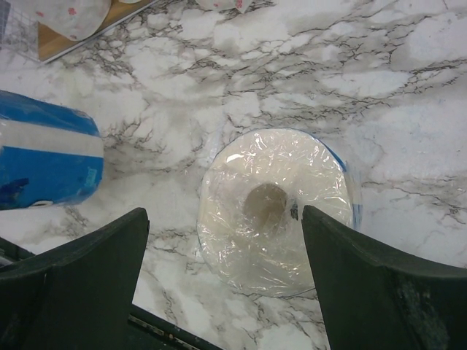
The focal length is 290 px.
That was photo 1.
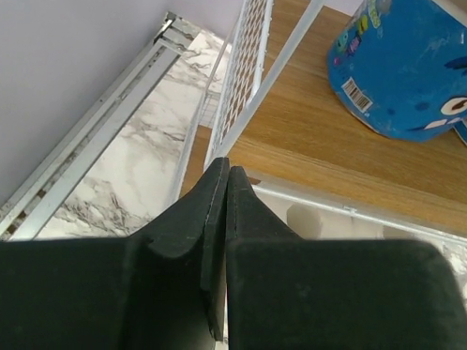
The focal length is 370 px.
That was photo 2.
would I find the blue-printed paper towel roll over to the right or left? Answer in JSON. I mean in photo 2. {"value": "right"}
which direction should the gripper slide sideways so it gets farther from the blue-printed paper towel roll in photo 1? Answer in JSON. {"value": "right"}
